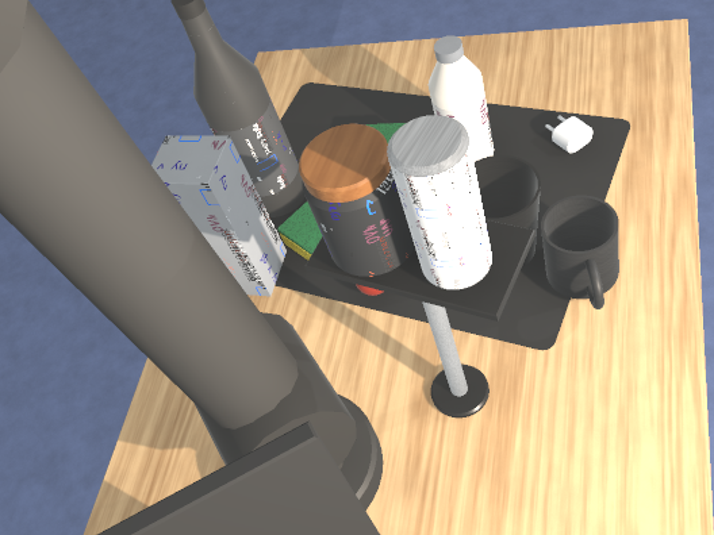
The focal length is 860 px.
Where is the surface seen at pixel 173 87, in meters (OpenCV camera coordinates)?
(-0.594, -0.585, 2.781)

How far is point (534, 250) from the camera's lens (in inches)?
36.64

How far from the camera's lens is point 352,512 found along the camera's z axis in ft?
1.126

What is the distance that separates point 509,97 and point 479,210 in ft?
1.751

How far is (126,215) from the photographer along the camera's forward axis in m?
0.485

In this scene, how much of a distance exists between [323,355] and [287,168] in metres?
0.236

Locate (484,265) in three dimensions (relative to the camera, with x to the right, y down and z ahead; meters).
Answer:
(0.093, -0.001, 0.629)

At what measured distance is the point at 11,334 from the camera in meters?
2.308

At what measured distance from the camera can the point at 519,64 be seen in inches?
43.89

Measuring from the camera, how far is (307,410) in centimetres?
67.3

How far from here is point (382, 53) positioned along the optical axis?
1194mm

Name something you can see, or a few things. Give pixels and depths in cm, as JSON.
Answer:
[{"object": "can", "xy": [441, 200], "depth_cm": 55.7}, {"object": "jar", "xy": [356, 200], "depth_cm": 59.7}, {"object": "box", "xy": [223, 207], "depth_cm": 86.6}, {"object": "charger", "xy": [571, 134], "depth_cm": 98.9}]

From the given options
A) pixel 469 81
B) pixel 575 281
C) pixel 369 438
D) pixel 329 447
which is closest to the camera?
pixel 329 447

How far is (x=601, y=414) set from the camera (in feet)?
2.659

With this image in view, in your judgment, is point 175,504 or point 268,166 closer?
point 175,504

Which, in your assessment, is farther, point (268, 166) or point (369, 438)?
point (268, 166)

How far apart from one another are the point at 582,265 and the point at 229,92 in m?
0.402

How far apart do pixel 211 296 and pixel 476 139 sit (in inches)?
20.08
